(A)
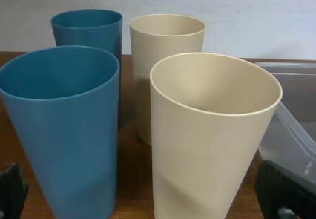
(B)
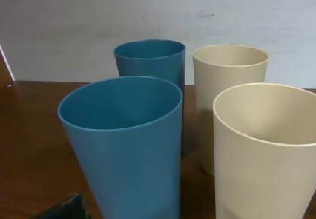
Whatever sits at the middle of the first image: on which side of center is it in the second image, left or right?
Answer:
right
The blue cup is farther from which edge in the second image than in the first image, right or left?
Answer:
left
